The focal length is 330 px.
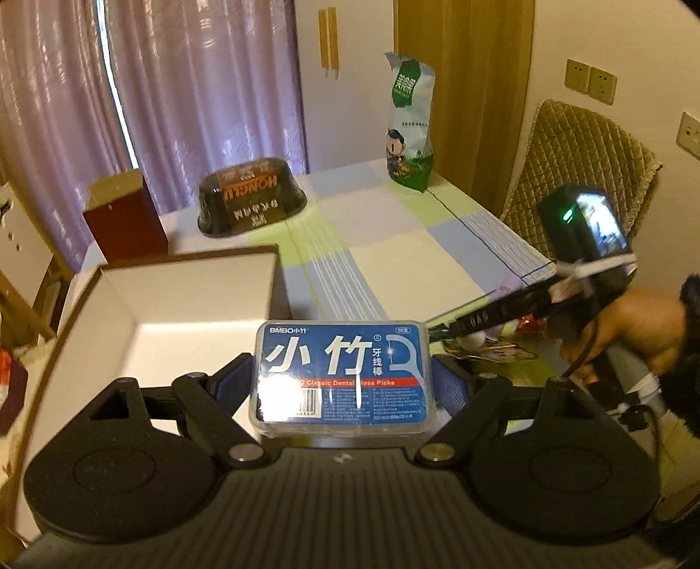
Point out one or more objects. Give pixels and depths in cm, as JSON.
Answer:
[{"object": "open white-lined cardboard box", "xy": [183, 306], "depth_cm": 38.8}, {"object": "padded chair", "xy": [577, 174], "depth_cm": 70.4}, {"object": "snack bag", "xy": [409, 122], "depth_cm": 55.5}, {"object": "black noodle bowl", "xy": [251, 197], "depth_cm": 53.4}, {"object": "red box", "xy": [124, 218], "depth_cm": 42.2}, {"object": "blue label", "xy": [344, 376], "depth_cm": 13.4}]

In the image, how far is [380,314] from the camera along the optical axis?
41.6cm

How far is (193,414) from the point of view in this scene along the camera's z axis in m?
0.071

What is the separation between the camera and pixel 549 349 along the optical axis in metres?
0.353

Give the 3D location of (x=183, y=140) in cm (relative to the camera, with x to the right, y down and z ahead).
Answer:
(-72.7, -63.1, 125.9)

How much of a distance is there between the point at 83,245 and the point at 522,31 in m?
2.020

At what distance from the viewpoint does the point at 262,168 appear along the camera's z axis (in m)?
0.544

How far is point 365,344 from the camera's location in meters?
0.143

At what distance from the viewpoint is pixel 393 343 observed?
0.143 metres

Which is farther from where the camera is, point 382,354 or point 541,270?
point 541,270

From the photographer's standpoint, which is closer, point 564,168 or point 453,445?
point 453,445

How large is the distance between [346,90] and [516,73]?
547mm

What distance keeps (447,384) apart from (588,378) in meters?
0.163

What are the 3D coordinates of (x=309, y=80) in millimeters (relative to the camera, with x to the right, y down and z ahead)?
(-140, -818, 1160)

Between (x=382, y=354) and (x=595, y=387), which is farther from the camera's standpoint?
(x=595, y=387)

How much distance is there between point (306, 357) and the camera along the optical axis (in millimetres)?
139

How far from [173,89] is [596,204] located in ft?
4.934

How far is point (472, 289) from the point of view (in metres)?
0.441
